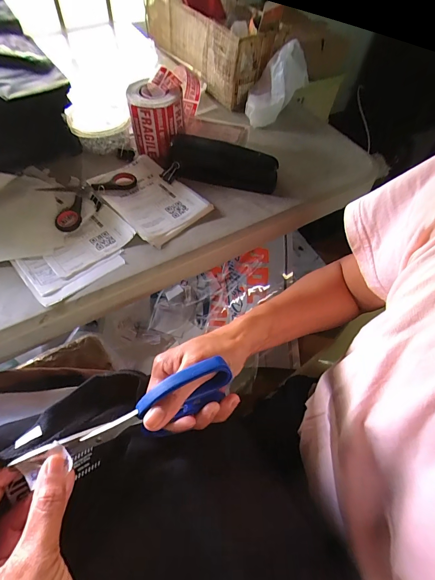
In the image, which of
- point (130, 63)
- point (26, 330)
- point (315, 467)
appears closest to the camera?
point (26, 330)

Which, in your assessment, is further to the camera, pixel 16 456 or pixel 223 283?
pixel 223 283

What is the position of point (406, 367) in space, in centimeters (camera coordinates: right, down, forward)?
(13.3, 5.5, 22.4)

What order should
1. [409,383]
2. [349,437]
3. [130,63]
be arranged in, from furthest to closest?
[130,63] → [349,437] → [409,383]

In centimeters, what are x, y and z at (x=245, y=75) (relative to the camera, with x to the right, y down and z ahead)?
(4.9, -37.5, 55.7)

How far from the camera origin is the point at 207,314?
61.9 cm

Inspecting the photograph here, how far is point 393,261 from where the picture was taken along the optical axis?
0.940 ft

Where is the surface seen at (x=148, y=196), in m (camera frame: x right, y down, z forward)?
(-0.096, -0.129, 0.440)

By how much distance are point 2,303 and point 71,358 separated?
9.3cm

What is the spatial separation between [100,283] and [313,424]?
12.03 inches

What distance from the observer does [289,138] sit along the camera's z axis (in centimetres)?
52.6

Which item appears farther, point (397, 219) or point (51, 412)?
point (397, 219)

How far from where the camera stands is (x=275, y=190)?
1.494 feet

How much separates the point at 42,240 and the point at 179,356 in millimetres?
251

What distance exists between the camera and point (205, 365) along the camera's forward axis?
0.786ft

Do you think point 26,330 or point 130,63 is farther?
point 130,63

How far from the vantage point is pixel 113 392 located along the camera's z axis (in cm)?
27.0

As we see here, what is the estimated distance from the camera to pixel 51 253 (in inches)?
14.93

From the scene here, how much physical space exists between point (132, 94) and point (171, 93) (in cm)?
5.5

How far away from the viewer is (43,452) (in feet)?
0.724

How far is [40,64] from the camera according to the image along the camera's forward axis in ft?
1.509

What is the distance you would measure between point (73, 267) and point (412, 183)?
348mm

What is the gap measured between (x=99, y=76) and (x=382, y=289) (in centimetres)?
96.7
